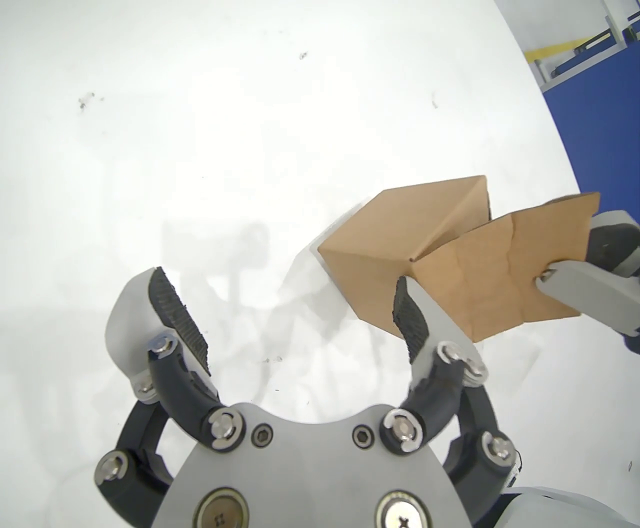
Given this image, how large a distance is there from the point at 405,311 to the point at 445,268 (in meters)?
0.039

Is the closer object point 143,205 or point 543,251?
point 543,251

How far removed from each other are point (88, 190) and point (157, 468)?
0.532 feet

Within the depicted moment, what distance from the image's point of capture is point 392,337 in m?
0.222

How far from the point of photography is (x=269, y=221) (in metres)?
0.185

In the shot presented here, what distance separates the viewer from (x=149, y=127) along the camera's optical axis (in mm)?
158

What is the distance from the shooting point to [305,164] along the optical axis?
0.658 ft

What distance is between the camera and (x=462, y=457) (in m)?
0.065

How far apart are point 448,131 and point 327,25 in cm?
17.4

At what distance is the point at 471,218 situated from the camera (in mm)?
130

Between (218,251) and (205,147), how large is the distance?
0.253 feet

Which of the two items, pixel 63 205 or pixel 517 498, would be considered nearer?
pixel 63 205

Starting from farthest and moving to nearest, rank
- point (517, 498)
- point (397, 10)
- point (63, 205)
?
point (517, 498) → point (397, 10) → point (63, 205)

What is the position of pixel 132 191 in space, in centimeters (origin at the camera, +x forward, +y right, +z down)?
(15.1, -11.7, -5.2)

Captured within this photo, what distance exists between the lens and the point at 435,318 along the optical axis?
9.4 cm

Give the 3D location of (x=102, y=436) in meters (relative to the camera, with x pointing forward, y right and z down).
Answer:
(0.134, -0.128, 0.101)

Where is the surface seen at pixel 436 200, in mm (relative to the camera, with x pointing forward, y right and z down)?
(137, 72, -41)

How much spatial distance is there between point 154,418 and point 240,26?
0.909 ft

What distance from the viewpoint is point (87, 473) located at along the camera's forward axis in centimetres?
12.9

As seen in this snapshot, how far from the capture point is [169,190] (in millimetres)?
160

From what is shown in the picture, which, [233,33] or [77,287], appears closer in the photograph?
[77,287]

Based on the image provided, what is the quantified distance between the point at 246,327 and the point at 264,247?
6.1cm

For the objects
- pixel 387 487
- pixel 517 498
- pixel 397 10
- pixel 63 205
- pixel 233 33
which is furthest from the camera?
pixel 517 498
